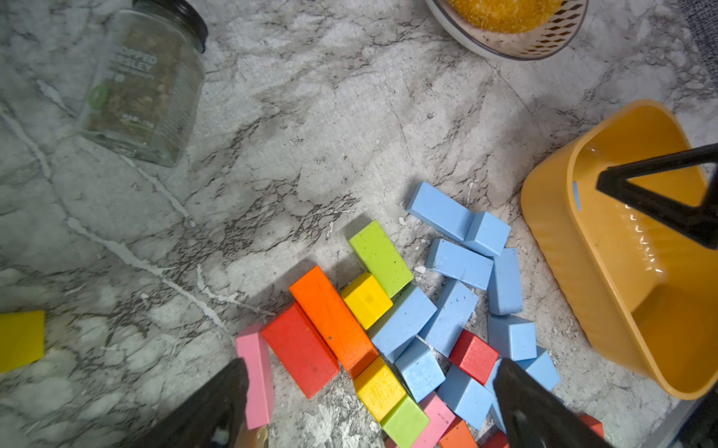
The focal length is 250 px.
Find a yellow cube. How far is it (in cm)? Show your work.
Pixel: (367, 301)
Edges: (353, 281), (379, 317)
Apparent span = sqrt((379 - 353)^2 + (317 - 281)^2) = 44 px
True span ≈ 3.3 cm
Distance = focal length * true span / apparent span = 250 * 3.3 / 44 = 18.8 cm
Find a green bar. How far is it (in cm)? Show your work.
Pixel: (372, 245)
Edges: (361, 230), (402, 288)
Apparent span = sqrt((402 - 361)^2 + (288 - 230)^2) = 71 px
True span ≈ 5.8 cm
Distance = focal length * true span / apparent span = 250 * 5.8 / 71 = 20.4 cm
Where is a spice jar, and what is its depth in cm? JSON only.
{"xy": [138, 112], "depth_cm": 15.6}
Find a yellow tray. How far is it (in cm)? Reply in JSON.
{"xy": [634, 274], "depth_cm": 29.3}
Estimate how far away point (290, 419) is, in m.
0.20
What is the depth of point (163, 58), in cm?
16.2
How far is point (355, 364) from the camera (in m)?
0.20
